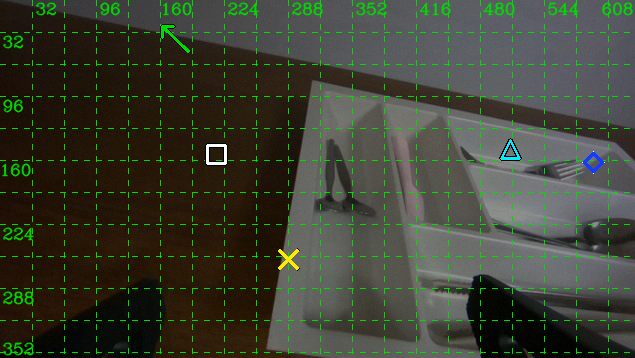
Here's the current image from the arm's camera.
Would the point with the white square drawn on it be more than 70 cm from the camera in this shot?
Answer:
No
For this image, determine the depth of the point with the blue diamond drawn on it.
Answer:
44.5 cm
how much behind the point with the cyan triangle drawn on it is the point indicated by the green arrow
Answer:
11.8 cm
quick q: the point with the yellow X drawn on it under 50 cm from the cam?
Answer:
Yes
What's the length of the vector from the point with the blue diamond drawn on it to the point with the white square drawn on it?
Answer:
50.5 cm
